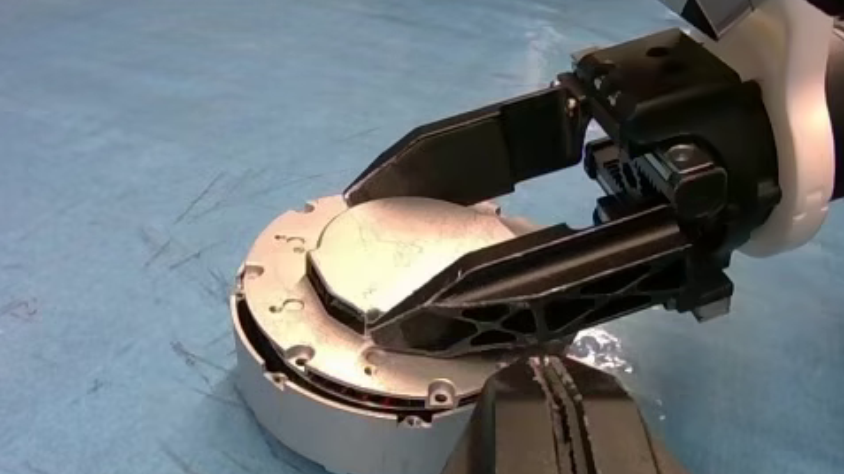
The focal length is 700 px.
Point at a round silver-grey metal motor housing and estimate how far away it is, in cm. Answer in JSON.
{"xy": [377, 414], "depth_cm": 16.1}
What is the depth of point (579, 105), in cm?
19.4
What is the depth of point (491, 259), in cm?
15.9
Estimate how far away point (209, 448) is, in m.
0.19
